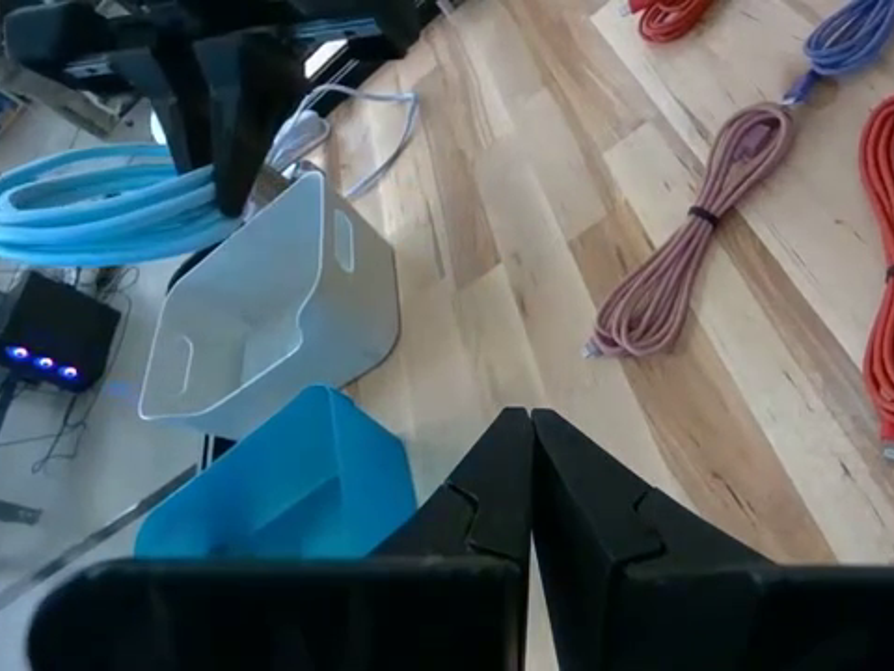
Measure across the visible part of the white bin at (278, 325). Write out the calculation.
Actual size ≈ 21.4 cm
Opposite edges: (166, 418), (379, 235)
Apparent size = √((379 - 166)² + (418 - 235)²) = 281 px
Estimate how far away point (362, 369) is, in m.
0.43
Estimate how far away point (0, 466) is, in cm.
308.2
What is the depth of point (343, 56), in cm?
69.1
